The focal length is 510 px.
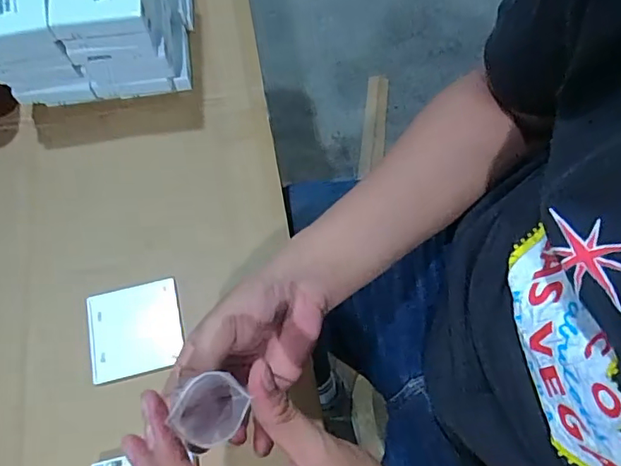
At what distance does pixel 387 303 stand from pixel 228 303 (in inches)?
7.02

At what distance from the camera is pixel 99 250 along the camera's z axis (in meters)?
0.537

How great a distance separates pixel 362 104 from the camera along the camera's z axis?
1564mm

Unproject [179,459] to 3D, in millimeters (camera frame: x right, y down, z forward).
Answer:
(-63, 109, 244)

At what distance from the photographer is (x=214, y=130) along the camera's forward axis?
57.6 centimetres

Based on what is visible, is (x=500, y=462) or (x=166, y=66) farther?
(x=166, y=66)

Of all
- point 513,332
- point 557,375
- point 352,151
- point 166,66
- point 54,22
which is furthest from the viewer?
point 352,151

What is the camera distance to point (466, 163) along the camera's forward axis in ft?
1.385

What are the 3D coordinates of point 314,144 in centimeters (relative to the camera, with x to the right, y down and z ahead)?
(1.1, -25.5, 145.4)

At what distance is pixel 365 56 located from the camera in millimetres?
1592

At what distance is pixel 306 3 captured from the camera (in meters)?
1.530

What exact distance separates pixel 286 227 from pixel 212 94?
194mm

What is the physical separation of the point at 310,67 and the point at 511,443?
1.344m

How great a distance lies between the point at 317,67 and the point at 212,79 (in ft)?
3.230

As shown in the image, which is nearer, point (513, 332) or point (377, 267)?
point (513, 332)

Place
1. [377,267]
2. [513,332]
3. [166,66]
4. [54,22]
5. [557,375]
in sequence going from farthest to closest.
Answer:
1. [166,66]
2. [54,22]
3. [377,267]
4. [513,332]
5. [557,375]

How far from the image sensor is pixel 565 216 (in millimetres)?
277

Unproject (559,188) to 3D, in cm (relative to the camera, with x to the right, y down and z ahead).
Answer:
(13.9, -2.5, 28.2)

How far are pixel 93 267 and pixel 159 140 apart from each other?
15.8 cm

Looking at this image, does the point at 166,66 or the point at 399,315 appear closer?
the point at 399,315

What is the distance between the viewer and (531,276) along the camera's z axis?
0.326m

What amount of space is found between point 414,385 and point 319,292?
12.5 cm

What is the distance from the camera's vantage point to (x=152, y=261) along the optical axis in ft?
1.704
